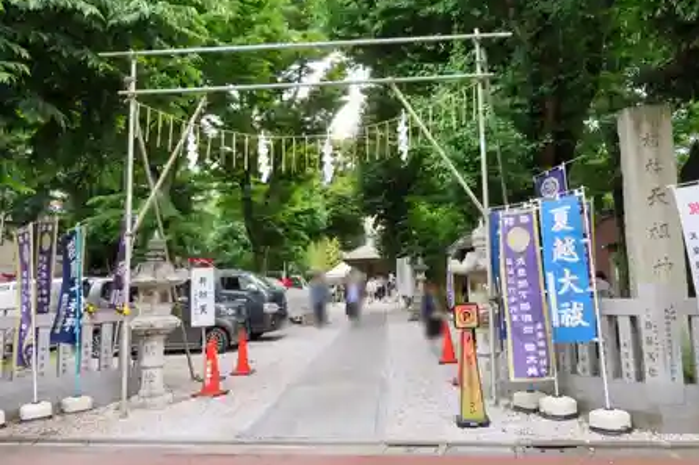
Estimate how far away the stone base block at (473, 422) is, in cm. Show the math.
Edge pixels: (455, 421), (490, 421)
Physical size ≈ 38.4 cm
Apparent size = 490 - 455 = 35 px
Focal length ≈ 640 px
Depth = focal length × physical size / apparent size = 640 × 38.4 / 35 = 702.2 cm
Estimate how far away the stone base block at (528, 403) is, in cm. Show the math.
Edge pixels: (511, 396), (543, 395)
Physical size ≈ 38.0 cm
Apparent size = √((543 - 511)² + (396 - 395)²) = 32 px
Depth = focal length × physical size / apparent size = 640 × 38.0 / 32 = 760.0 cm
